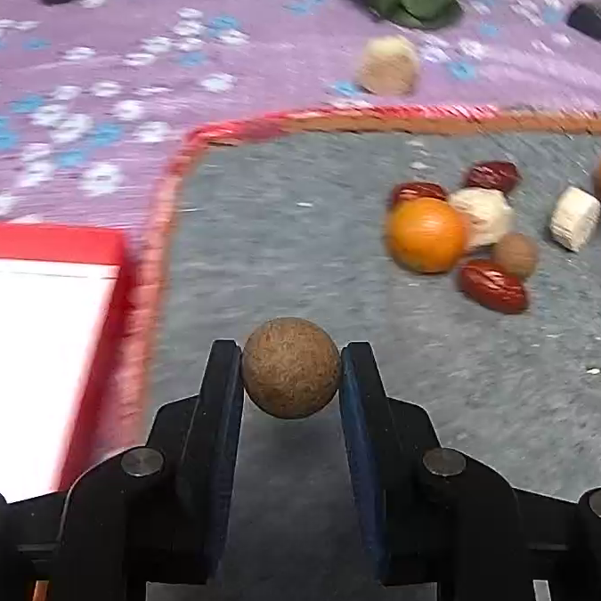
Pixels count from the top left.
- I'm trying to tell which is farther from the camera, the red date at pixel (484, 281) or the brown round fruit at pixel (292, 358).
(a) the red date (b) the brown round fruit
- (a) the red date
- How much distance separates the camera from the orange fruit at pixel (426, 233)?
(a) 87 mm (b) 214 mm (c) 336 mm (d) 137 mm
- (b) 214 mm
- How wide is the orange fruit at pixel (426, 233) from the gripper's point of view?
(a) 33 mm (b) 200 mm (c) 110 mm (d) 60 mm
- (a) 33 mm
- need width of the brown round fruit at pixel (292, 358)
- 20 mm
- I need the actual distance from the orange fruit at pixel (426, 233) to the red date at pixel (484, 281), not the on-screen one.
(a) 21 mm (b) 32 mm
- (b) 32 mm
